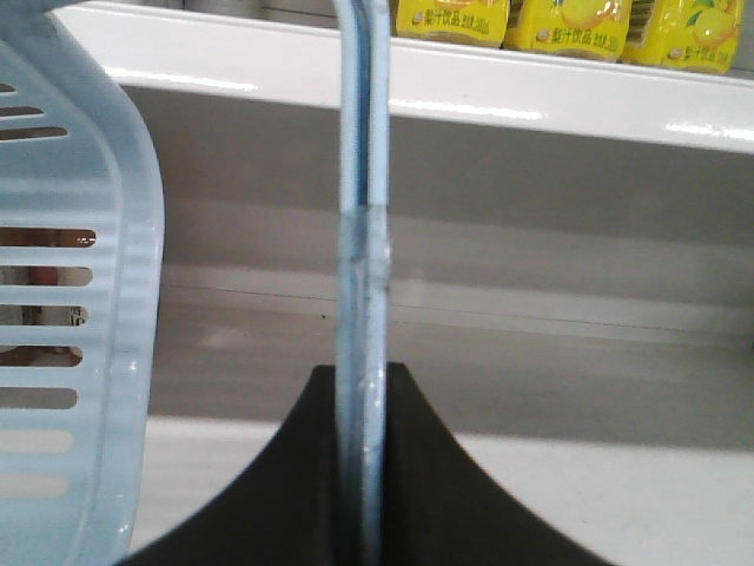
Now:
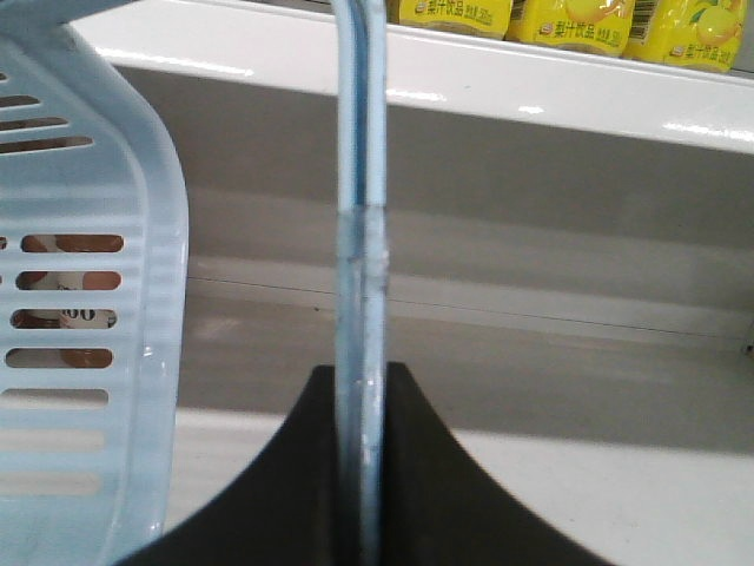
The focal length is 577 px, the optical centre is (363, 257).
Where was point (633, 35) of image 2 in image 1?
[630, 39]
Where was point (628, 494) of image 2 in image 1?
[641, 496]
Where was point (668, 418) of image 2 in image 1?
[679, 417]
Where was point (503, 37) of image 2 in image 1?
[500, 45]
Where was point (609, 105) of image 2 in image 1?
[608, 109]
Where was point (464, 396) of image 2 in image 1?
[474, 401]
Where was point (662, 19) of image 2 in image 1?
[659, 22]
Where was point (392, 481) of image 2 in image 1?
on the gripper
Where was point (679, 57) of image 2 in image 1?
[677, 59]
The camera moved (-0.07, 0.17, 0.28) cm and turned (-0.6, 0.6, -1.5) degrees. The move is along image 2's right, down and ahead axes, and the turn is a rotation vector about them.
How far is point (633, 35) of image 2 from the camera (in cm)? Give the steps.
In image 1: (630, 39)
Lens distortion: small
Corrected for the turn = (630, 39) rotated by (0.6, -0.6, 1.5) degrees = (629, 40)
Disparity in y = 40 - 35 = 5 px, too small to triangulate
Estimated depth ≈ 34.0 cm
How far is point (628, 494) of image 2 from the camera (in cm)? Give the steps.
In image 1: (641, 496)
Lens distortion: small
Corrected for the turn = (641, 496) rotated by (0.6, -0.6, 1.5) degrees = (626, 495)
Disparity in x = 626 - 628 = -2 px, too small to triangulate
Estimated depth ≈ 44.7 cm
